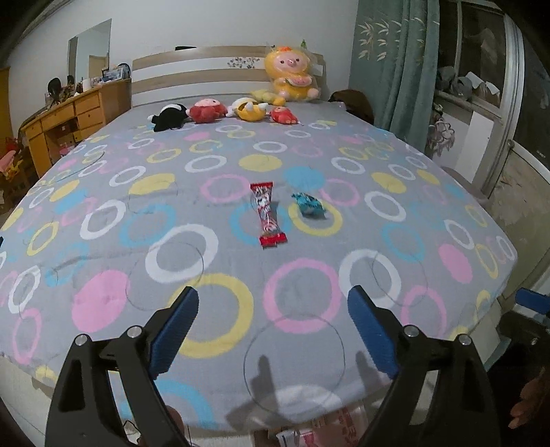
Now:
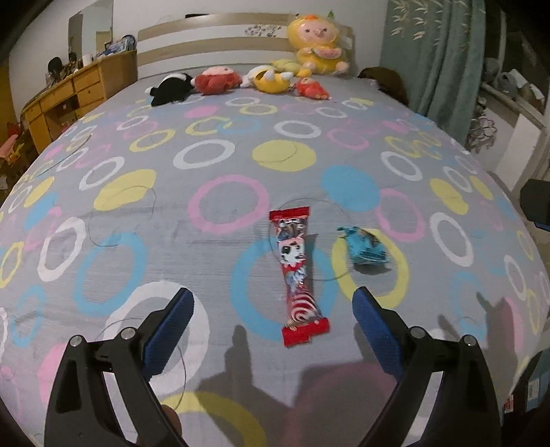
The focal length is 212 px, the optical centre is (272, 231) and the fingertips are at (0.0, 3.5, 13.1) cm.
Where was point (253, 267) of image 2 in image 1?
[242, 215]
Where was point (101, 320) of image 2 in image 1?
[145, 249]
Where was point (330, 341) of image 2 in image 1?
[288, 247]
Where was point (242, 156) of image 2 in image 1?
[232, 164]
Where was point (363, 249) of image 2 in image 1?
[305, 201]
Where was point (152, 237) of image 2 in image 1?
[178, 205]
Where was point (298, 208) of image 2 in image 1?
[266, 183]
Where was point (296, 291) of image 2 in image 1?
[266, 218]
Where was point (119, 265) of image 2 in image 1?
[155, 220]
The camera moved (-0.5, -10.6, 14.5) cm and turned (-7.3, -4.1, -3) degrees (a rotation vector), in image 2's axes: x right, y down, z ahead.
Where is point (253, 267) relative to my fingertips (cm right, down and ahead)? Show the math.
In image 1: (242, 215)
Lens distortion: small
Corrected for the turn = (242, 215) rotated by (7.3, 4.1, 3) degrees = (259, 186)
Disparity in y = 186 - 267 = -81 px
Pixels from centre = 186 - 231 = -45 px
Depth = (focal length · move down - pixels from centre · move ahead) / disparity = (212 · (-10.6) - (-45) · 14.5) / (-81) = (-2247.2 - (-652.5)) / (-81) = -1594.7 / (-81) = 19.7 cm
Right of the camera = (x - centre x) · depth / focal length = (253 - 272) · 19.7 / 212 = -1.8 cm
Down from the camera = (y - centre y) · depth / focal length = (267 - 231) · 19.7 / 212 = 3.3 cm
Offset = (right, down, depth) - fingertips = (-1.8, 3.3, 19.7) - (0.0, 3.5, 13.1) = (-1.8, -0.2, 6.6) cm
Between the fingers? no
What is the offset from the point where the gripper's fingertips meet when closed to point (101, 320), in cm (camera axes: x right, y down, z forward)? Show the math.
In image 1: (145, 249)
Lens distortion: too large to triangulate
Depth ≈ 14.1 cm
Right of the camera ≈ -16.5 cm
Down from the camera ≈ 8.7 cm
Offset = (right, down, depth) - fingertips = (-16.5, 8.7, 14.1) - (0.0, 3.5, 13.1) = (-16.5, 5.2, 1.0) cm
Between the fingers? no
